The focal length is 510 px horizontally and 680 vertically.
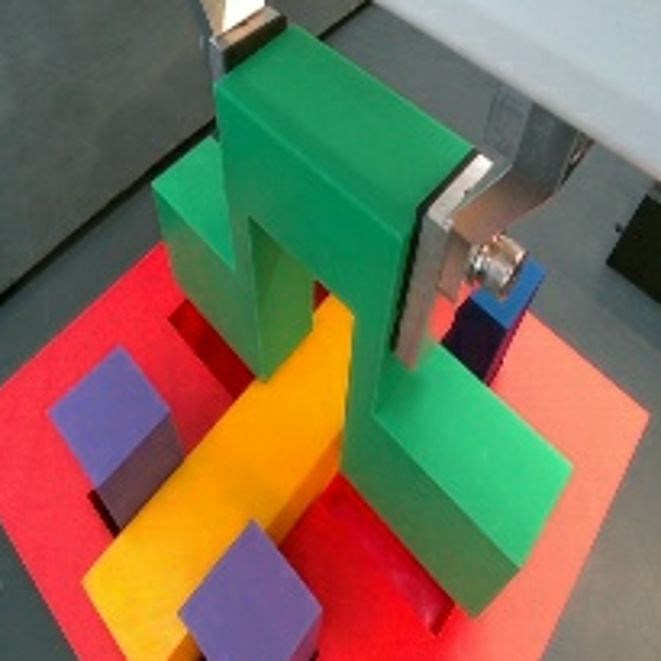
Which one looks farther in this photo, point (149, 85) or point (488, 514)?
point (149, 85)

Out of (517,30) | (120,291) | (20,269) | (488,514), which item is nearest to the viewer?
(517,30)

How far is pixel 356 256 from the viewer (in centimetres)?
12.6

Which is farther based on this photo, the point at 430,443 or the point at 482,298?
the point at 482,298

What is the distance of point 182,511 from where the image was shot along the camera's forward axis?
179 millimetres

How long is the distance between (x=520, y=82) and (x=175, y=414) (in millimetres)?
191

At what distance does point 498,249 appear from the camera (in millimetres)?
109

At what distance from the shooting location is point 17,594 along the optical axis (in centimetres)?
23.5

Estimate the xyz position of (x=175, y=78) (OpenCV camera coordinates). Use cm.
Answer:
(-11.5, -14.0, 37.0)

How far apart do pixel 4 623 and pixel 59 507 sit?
0.072 metres

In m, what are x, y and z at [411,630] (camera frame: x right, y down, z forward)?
(0.031, 0.087, 0.194)

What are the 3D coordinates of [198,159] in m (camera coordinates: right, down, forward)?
(-0.055, -0.054, 0.209)

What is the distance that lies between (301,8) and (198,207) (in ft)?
0.972

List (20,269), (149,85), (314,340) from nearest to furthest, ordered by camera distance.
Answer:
1. (314,340)
2. (20,269)
3. (149,85)

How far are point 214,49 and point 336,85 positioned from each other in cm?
3.5

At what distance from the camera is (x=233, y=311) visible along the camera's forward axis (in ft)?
0.651

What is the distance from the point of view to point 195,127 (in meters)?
0.381

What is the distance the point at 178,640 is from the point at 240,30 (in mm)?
143

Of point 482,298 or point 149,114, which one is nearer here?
point 482,298

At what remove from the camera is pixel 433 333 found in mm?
134

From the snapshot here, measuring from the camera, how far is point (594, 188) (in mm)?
394

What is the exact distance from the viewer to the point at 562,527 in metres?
0.217

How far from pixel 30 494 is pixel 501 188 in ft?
0.669
